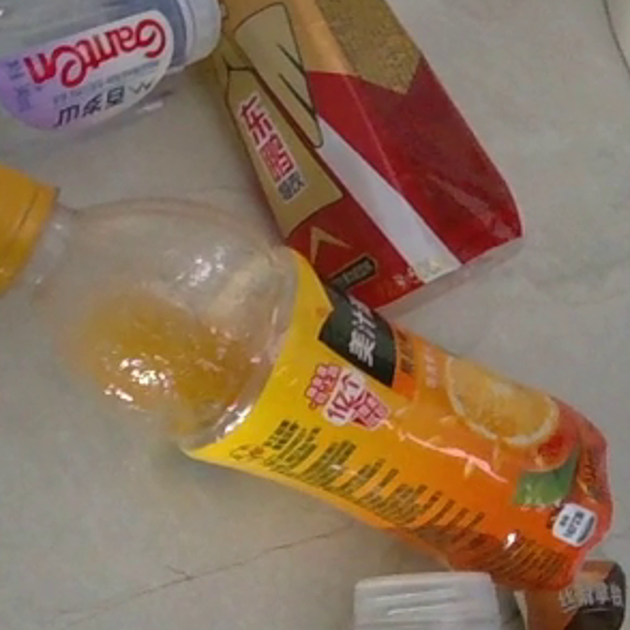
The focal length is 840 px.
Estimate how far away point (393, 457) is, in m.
0.23
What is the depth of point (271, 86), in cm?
27.2
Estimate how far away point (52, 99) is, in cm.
22.1
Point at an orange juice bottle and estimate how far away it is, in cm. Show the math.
Pixel: (273, 376)
Edge pixels: (231, 465), (330, 290)
Span in pixels = sqrt((330 - 231)**2 + (465 - 290)**2) = 201 px
True span ~ 5.3 cm
Depth = focal length * true span / span in pixels = 840 * 5.3 / 201 = 22.1 cm
